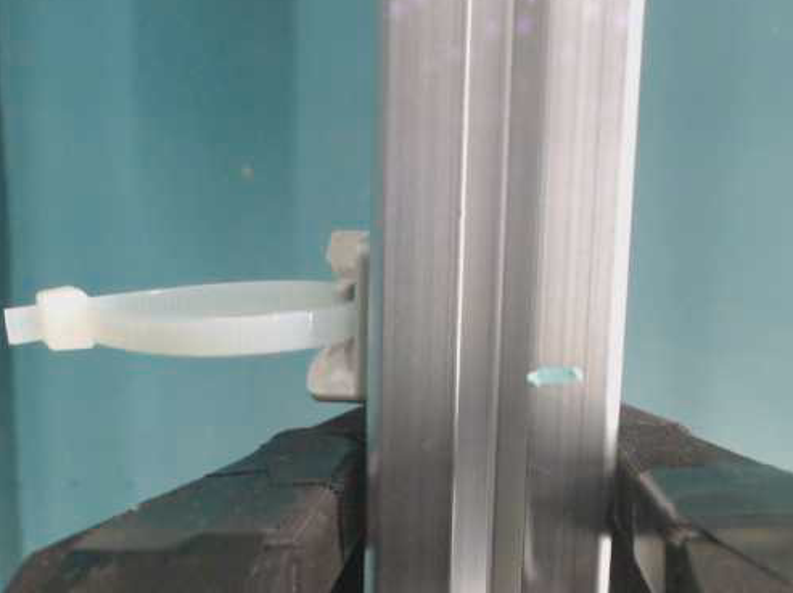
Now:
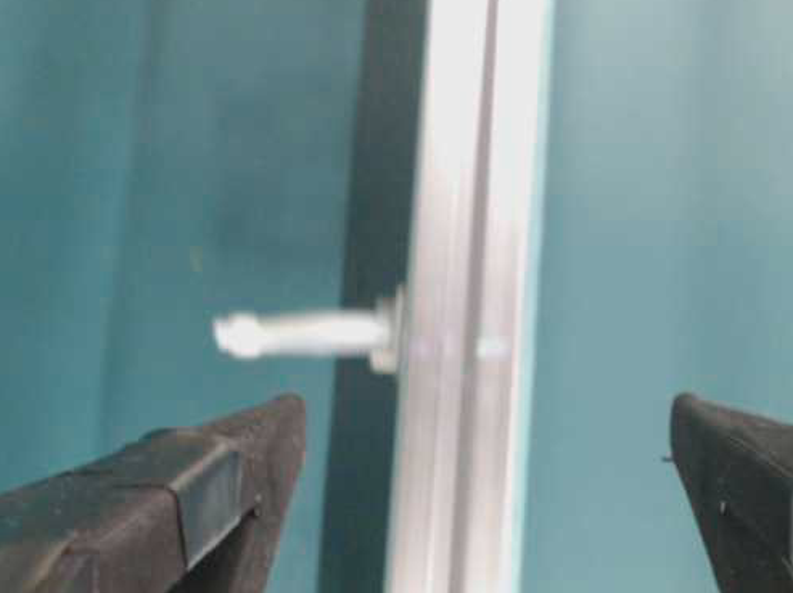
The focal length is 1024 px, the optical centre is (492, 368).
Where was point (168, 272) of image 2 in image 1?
[232, 218]
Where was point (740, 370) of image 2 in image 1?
[707, 292]
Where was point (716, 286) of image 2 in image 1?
[690, 223]
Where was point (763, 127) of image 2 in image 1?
[738, 84]
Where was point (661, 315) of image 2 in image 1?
[644, 245]
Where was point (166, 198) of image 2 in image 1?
[222, 158]
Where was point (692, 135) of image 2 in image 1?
[674, 94]
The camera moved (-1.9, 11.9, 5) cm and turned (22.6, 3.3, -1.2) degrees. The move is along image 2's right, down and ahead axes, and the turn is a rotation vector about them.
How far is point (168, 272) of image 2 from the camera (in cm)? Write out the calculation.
Match in image 1: (232, 218)
Lens distortion: small
Corrected for the turn = (232, 218) rotated by (-22.6, -3.3, 1.2) degrees = (161, 623)
Shift in y = 623 − 272 = 351 px
Pixels from centre = 623 − 368 = 255 px
Depth = (focal length × move down − pixels from centre × move ahead) / shift = (1024 × 11.9 − 255 × 5) / 351 = (12185.6 − 1275) / 351 = 10910.6 / 351 = 31.1 cm
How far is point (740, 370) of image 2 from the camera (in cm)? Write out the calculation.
Match in image 1: (707, 292)
Lens distortion: small
Corrected for the turn = (707, 292) rotated by (-22.6, -3.3, 1.2) degrees = (652, 711)
Shift in y = 711 − 370 = 341 px
Pixels from centre = 711 − 368 = 343 px
Depth = (focal length × move down − pixels from centre × move ahead) / shift = (1024 × 11.9 − 343 × 5) / 341 = (12185.6 − 1715) / 341 = 10470.6 / 341 = 30.7 cm
